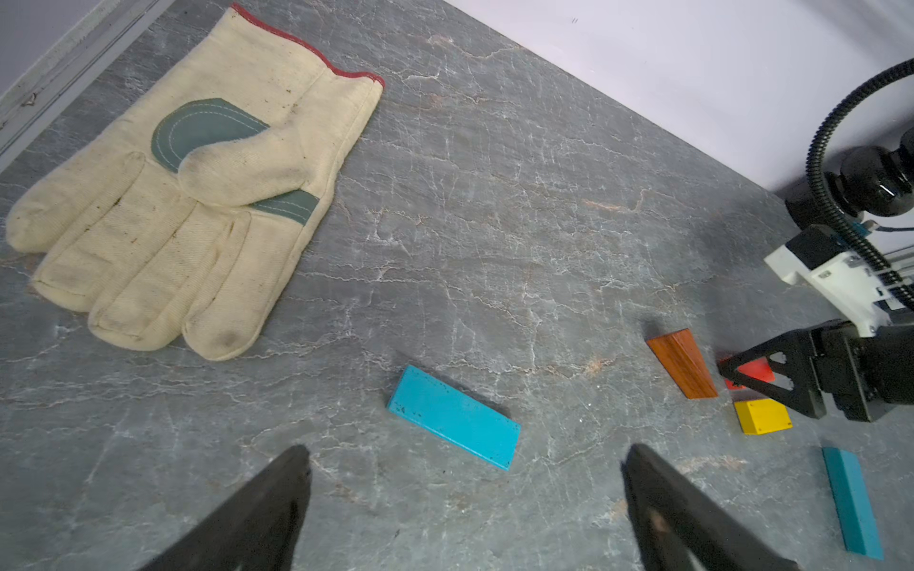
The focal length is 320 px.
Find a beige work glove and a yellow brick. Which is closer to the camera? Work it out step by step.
Beige work glove: pixel (189, 198), depth ≈ 20.4 cm
Yellow brick: pixel (762, 417), depth ≈ 31.6 cm
Depths: 20.4 < 31.6
Closer: beige work glove
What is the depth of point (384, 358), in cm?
22.5
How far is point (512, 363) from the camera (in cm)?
25.8
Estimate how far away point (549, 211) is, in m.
0.33
